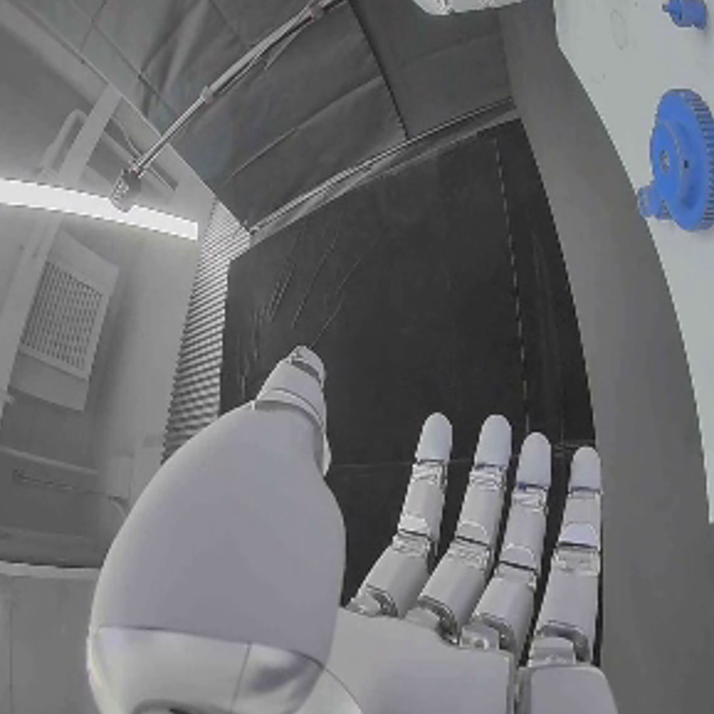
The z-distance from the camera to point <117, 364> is one hundred ninety-five centimetres.
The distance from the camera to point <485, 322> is seventy-eight centimetres.
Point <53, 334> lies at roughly one hundred sixty-two centimetres from the camera.
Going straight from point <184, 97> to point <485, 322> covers one hundred eighteen centimetres.
